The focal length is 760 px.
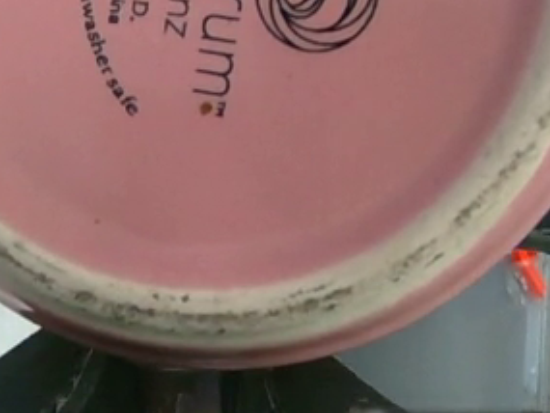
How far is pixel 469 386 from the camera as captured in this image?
90.3cm

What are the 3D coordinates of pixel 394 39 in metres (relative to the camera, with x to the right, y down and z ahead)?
(0.013, -0.018, 0.085)

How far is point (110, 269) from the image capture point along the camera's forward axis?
85mm

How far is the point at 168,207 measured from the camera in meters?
0.09

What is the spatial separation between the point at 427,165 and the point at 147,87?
33mm

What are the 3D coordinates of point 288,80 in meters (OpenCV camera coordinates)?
(0.001, -0.014, 0.085)

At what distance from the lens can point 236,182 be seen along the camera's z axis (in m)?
0.09

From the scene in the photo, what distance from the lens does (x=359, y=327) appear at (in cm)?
8.4

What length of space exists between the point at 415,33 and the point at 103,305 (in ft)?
0.15

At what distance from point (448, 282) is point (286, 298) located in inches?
0.69

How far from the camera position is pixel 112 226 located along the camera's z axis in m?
0.09

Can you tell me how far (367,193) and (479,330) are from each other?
91.8cm

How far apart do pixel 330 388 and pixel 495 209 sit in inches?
1.01

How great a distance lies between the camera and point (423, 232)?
0.08 m

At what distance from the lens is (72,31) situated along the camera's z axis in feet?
0.28

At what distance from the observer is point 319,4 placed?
0.278 feet

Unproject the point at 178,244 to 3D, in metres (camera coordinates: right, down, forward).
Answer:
(-0.011, 0.004, 0.086)
